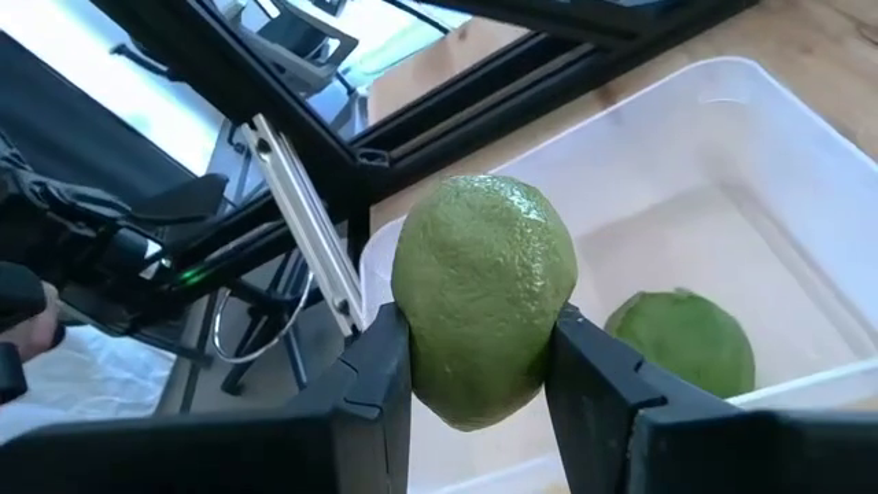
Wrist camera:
Q1. How far does the dull green oval fruit extend at its longest? A rough figure will do. Tell me briefly.
A1. around 6cm

Q2. How wide should I open the fingers to get around the dull green oval fruit? A rough figure will do. Tell me briefly.
A2. Around 4cm, I'd say.

Q3. Where along the depth axis is the dull green oval fruit, counting from the camera? A rough figure will do. Tell me briefly.
A3. I'd estimate 9cm.

